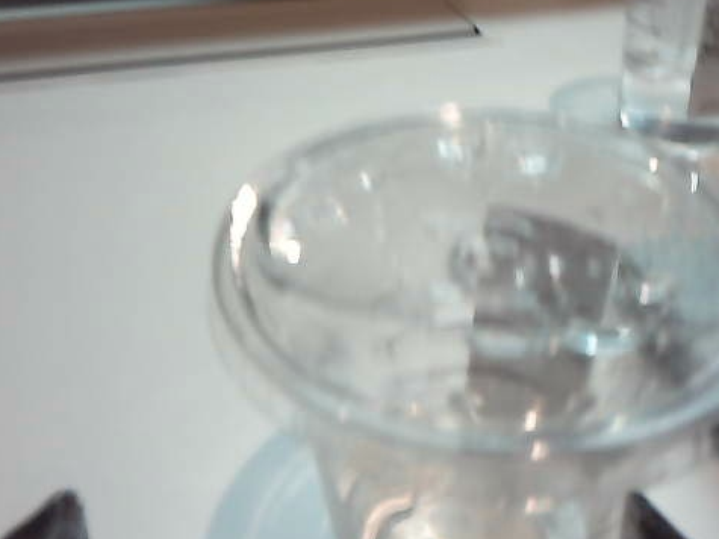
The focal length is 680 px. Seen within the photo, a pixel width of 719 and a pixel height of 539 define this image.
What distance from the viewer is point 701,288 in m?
0.239

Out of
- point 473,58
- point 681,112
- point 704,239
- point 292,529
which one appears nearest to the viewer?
point 292,529

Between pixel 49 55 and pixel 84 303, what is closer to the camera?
pixel 84 303

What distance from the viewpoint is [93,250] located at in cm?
31.0

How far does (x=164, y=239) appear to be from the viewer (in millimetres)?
315

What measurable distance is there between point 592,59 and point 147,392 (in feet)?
1.275

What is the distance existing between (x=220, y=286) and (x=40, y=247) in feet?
0.304

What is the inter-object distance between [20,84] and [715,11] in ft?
1.365

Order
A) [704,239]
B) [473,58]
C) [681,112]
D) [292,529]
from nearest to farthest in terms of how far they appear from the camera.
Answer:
[292,529]
[704,239]
[681,112]
[473,58]

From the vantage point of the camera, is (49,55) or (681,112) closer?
(681,112)

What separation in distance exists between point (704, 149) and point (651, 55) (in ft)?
0.198

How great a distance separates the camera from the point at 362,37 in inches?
20.77

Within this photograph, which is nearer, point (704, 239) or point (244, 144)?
point (704, 239)

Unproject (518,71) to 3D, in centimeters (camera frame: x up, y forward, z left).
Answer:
(13.7, 46.4, -11.0)

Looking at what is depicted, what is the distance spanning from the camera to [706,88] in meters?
0.329

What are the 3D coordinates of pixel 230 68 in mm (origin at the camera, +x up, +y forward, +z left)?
(138, 478, 88)

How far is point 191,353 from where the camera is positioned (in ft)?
0.841

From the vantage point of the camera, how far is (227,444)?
0.223m

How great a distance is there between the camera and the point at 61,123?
0.413m

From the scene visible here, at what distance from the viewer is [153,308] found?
277mm

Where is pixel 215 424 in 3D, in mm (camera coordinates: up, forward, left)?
(-50, 230, 46)

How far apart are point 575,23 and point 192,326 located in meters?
0.428
